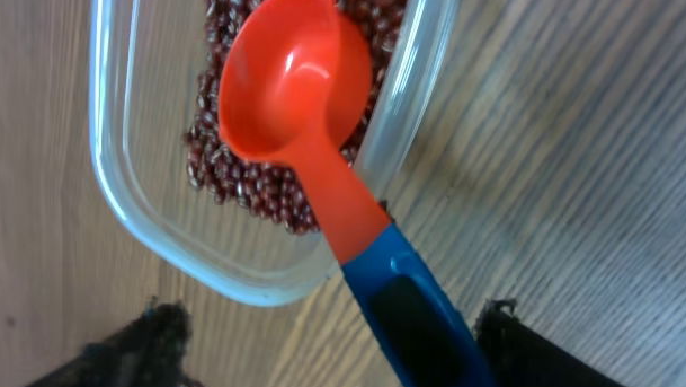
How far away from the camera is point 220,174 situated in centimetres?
17.9

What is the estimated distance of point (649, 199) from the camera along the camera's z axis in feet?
0.497

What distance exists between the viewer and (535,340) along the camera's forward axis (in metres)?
0.073

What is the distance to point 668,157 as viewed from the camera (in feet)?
0.477

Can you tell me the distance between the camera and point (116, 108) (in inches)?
9.27

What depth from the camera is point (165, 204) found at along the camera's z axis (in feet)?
0.804

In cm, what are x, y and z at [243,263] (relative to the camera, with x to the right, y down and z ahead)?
(-6.4, 4.5, 23.5)

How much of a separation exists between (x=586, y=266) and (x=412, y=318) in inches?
5.27

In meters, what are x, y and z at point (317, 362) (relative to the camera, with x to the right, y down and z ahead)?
(-0.017, 0.110, 0.238)

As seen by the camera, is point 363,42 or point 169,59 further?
point 169,59

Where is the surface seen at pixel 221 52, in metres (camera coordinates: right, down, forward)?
(-0.056, -0.065, 0.165)

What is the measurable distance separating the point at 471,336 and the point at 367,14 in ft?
0.375

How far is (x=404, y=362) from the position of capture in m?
0.074

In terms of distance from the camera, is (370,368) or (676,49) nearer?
(676,49)

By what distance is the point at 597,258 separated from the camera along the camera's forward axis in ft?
0.540

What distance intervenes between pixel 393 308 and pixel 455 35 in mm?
129

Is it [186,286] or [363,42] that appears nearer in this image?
[363,42]

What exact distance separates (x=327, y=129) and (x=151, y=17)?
0.167 meters

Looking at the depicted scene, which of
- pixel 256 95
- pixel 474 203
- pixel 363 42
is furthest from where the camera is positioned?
pixel 474 203

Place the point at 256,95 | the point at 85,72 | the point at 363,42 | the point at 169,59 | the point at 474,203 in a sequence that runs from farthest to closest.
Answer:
the point at 85,72 → the point at 169,59 → the point at 474,203 → the point at 256,95 → the point at 363,42

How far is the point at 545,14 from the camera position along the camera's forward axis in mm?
145

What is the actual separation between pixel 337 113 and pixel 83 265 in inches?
11.45

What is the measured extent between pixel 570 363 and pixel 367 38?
4.57 inches
